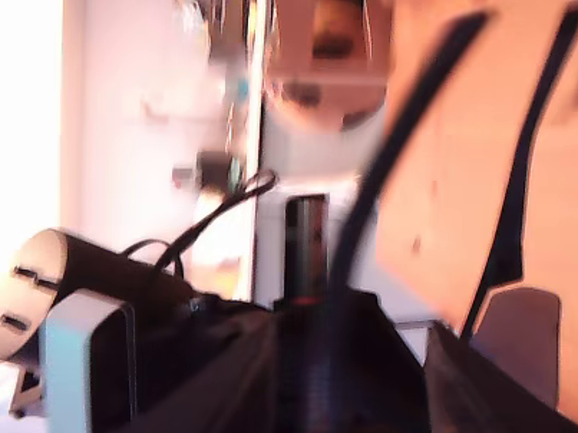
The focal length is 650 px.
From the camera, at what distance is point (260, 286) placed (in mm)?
2145

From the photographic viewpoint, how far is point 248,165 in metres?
2.14

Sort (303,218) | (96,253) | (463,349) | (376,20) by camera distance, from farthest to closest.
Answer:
(376,20) → (96,253) → (303,218) → (463,349)

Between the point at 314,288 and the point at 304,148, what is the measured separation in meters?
1.84

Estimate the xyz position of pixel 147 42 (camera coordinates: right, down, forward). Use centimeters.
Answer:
(-50.7, -62.6, 237.5)

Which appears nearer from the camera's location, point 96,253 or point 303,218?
point 303,218

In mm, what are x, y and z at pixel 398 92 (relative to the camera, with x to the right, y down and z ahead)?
(141, -161, 831)

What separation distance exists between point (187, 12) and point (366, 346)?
7.038 ft

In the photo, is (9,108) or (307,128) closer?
(307,128)

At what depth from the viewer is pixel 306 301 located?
10.26 inches

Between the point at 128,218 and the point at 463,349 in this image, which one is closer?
the point at 463,349

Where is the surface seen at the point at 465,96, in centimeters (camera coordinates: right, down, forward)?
(16.2, -11.0, 58.4)

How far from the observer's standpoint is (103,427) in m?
0.25

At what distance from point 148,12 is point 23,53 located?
0.44 m

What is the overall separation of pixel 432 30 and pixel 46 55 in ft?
6.07

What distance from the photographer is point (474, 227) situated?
54.6 centimetres

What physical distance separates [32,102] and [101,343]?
221.3cm

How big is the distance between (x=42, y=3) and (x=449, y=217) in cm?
200.3

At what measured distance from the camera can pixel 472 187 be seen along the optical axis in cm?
55.5

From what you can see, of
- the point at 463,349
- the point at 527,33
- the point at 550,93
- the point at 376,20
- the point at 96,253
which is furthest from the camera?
the point at 376,20

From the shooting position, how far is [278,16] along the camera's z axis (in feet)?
3.00

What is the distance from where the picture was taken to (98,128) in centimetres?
242.8

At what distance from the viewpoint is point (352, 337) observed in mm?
261
